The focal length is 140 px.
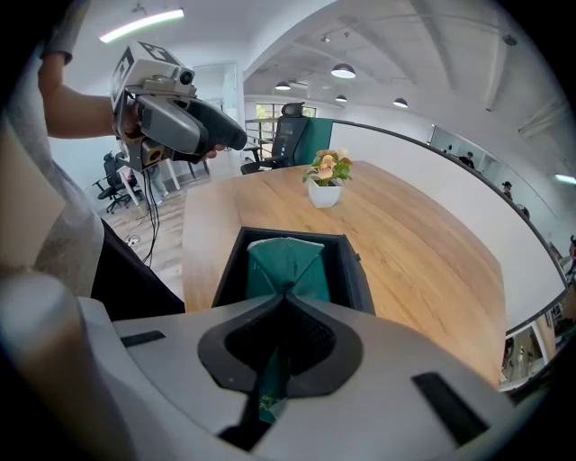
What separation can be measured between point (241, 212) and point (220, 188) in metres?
0.173

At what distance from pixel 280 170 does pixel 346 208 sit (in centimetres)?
32.5

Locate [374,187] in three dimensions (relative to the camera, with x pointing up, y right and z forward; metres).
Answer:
(0.165, 0.353, 0.494)

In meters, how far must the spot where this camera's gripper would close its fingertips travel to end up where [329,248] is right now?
0.078

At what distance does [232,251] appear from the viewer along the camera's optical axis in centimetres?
13.7

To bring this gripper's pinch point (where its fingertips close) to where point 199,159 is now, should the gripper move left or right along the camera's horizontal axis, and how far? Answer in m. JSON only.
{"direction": "left", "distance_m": 0.123}

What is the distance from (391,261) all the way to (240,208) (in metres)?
0.379

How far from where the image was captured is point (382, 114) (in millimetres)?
3625

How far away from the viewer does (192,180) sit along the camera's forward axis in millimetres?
2348

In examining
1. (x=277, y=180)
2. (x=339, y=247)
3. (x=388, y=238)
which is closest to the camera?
(x=339, y=247)

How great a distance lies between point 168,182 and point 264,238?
10.740 feet

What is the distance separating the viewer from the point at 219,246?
0.827ft

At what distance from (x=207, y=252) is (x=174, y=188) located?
2847 mm

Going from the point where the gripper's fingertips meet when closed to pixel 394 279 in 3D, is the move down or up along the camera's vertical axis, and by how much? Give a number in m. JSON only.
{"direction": "down", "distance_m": 0.046}

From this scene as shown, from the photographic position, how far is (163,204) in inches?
67.03

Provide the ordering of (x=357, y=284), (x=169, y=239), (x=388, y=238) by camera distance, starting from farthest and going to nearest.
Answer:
(x=169, y=239)
(x=388, y=238)
(x=357, y=284)

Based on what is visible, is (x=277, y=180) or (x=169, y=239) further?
(x=169, y=239)

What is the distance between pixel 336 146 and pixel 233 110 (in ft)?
11.062

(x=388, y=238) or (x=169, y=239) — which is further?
(x=169, y=239)

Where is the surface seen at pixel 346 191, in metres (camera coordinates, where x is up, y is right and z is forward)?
(0.127, 0.202, 0.446)

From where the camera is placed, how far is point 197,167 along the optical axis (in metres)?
2.627

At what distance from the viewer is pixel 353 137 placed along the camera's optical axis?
81.1 cm

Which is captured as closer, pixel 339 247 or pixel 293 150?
pixel 339 247

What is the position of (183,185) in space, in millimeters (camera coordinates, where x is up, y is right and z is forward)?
(810, -2059, 2175)

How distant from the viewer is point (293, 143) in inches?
51.79

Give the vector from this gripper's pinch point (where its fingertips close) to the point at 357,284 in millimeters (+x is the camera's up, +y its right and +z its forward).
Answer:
(0, 71, 6)

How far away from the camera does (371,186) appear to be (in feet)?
1.625
